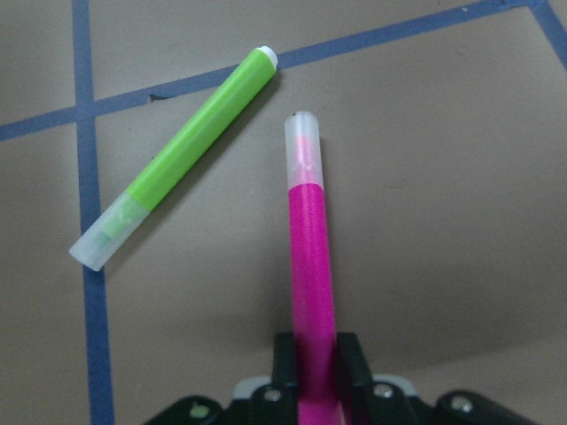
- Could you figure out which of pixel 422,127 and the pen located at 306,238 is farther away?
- pixel 422,127
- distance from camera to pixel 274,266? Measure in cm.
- 18.0 centimetres
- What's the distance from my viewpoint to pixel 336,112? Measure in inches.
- 7.9 inches
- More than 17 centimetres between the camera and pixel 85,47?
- yes
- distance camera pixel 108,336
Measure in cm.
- 17.9 centimetres
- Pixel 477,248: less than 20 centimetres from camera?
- yes
